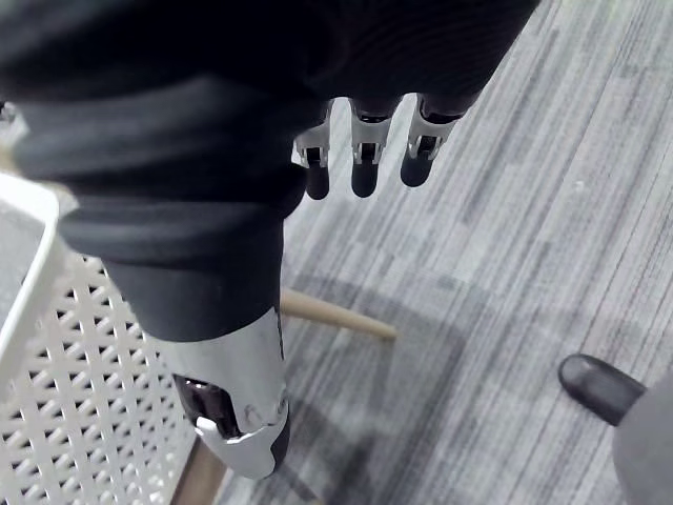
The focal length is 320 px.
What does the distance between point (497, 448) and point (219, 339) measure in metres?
0.511

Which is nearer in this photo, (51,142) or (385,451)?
(51,142)

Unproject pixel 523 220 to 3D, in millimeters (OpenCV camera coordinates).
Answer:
(350, -78, 568)

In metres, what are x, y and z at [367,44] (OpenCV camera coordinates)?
(0.010, -0.055, 0.080)

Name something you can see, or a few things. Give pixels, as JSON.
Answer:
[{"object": "chair rung", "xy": [337, 317]}]

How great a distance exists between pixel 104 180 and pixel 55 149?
0.017 metres

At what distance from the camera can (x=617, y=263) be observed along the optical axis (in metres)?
0.489

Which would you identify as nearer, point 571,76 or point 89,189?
point 89,189

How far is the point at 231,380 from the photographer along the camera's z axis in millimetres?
199

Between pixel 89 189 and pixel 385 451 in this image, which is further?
pixel 385 451

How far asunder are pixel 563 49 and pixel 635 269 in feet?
1.531

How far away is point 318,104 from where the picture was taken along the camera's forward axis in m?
0.082

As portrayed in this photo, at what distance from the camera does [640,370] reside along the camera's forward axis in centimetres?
43.9

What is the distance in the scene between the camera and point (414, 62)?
0.089 meters

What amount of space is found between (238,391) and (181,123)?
0.568 feet

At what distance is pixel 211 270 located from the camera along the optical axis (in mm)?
108

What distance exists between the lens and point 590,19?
0.623 m

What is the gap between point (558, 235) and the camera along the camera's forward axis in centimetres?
53.6
